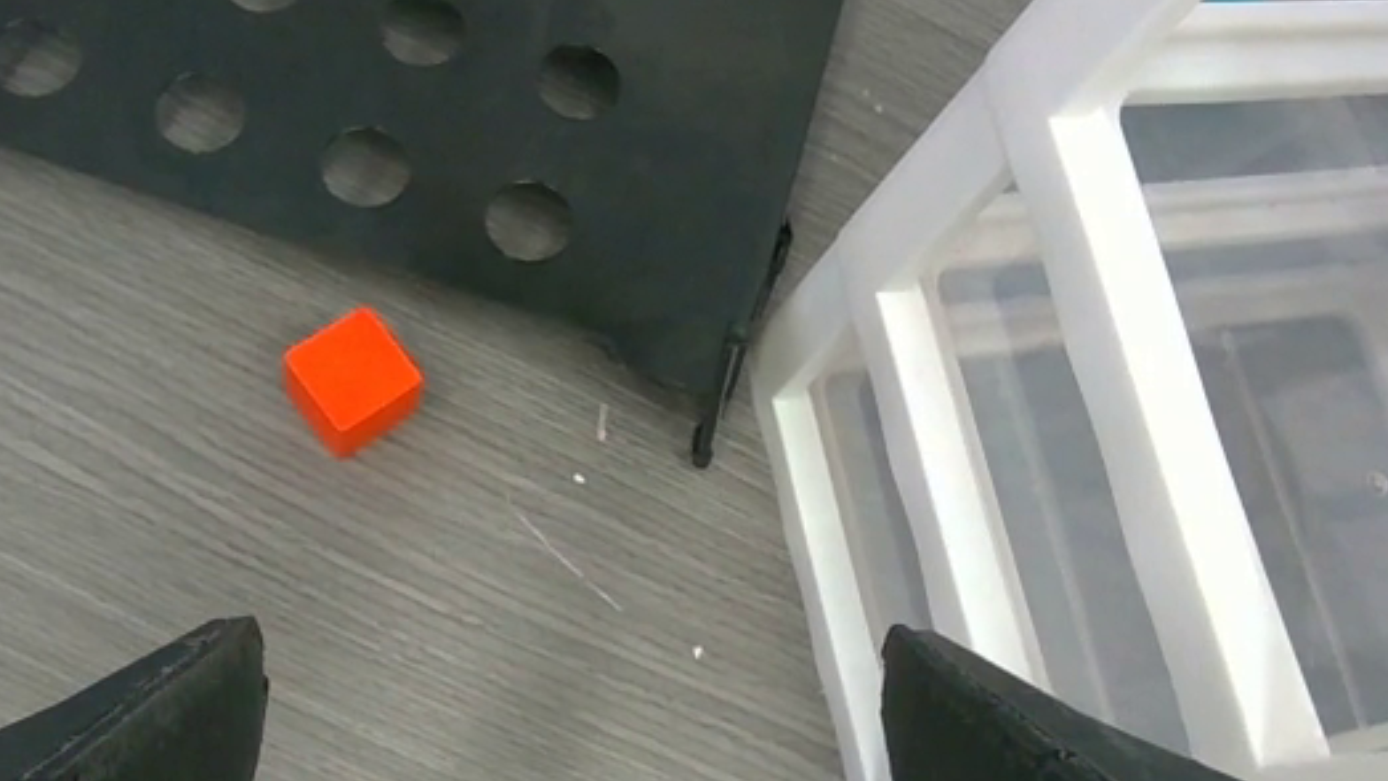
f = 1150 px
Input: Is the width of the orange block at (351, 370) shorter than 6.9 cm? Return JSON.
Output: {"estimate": true}
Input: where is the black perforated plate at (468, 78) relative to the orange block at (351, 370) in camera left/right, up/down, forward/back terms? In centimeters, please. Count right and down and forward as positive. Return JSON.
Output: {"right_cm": 2.3, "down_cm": -8.8, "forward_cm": 4.4}
